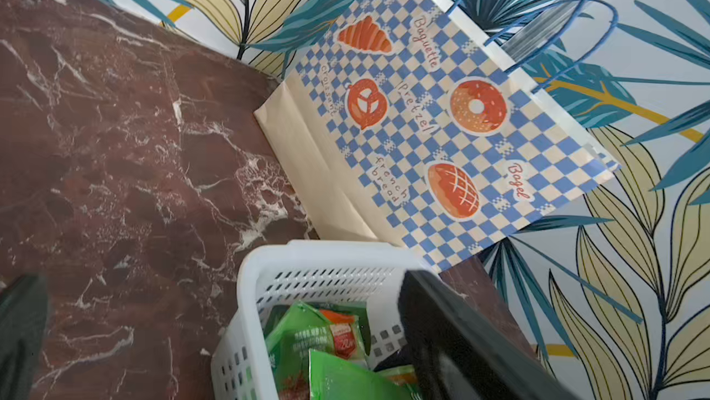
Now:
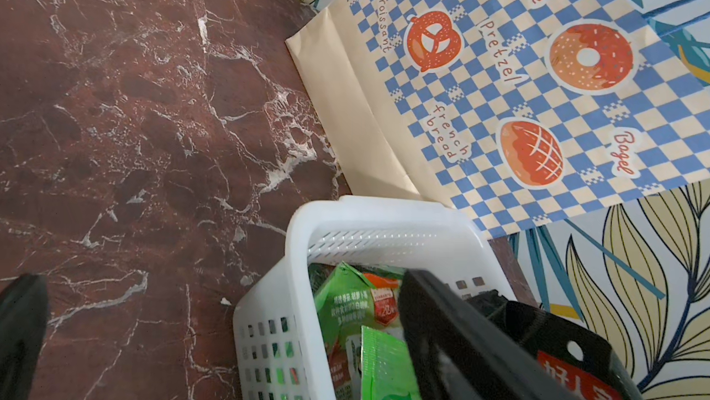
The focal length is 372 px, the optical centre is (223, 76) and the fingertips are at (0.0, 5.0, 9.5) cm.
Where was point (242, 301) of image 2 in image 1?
[217, 348]
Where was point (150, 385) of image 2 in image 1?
out of view
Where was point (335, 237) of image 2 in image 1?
[288, 278]
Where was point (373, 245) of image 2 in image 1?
[329, 285]
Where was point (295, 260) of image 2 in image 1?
[244, 296]
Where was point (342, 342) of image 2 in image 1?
[304, 374]
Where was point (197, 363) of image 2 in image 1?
out of view
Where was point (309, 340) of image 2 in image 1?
[258, 361]
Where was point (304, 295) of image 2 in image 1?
[252, 323]
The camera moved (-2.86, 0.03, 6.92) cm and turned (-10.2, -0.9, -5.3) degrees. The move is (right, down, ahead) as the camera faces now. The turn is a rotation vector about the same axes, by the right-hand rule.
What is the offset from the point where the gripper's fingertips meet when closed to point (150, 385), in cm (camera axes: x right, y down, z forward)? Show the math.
Same point in image 1: out of view, so can't triangulate
Depth ≈ 21.4 cm
Right of the camera ≈ -4.2 cm
Down from the camera ≈ 16.7 cm
From the fingertips = (right, down, depth) - fingertips = (-4.2, 16.7, 21.4) - (0.0, 5.0, 9.5) = (-4.2, 11.7, 11.9) cm
Between the fingers? no
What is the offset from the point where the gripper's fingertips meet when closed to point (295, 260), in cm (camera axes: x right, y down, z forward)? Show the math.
Same point in image 1: (244, 296)
Lens distortion: small
With the camera's turn undone = (244, 296) rotated by (10.2, 0.9, 5.3) degrees = (232, 216)
Shift in x = 232 - 295 = -63 px
Pixels from centre = 232 - 223 = 9 px
Depth = (focal length · move right - pixels from centre · move ahead) / shift = (372 · (-2.86) - 9 · 6.92) / (-63) = (-1063.92 - 62.28) / (-63) = -1126.2 / (-63) = 17.9 cm
Right of the camera ≈ 3.5 cm
Down from the camera ≈ 8.2 cm
From the fingertips = (right, down, depth) - fingertips = (3.5, 8.2, 17.9) - (0.0, 5.0, 9.5) = (3.5, 3.2, 8.4) cm
Between the fingers? no
